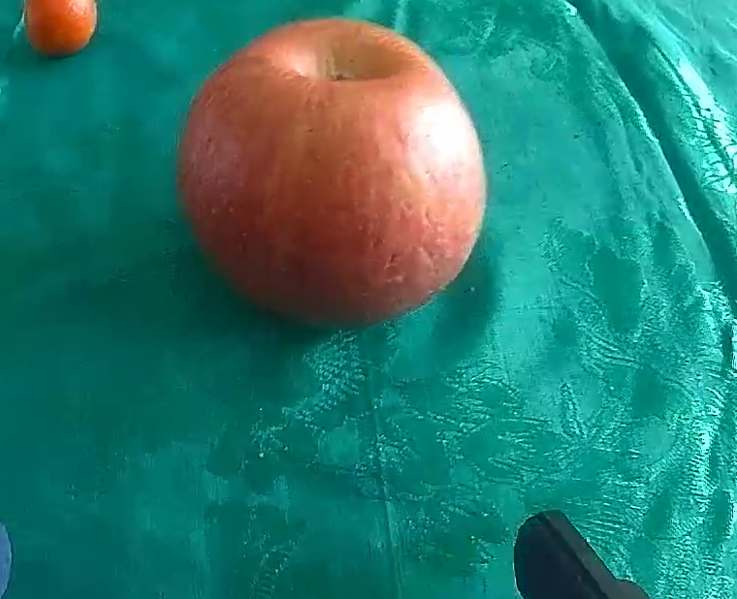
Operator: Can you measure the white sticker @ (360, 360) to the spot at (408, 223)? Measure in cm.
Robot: not in view
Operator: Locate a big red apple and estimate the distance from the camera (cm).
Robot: (331, 167), 10.3 cm
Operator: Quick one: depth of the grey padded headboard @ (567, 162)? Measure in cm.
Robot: grey padded headboard not found
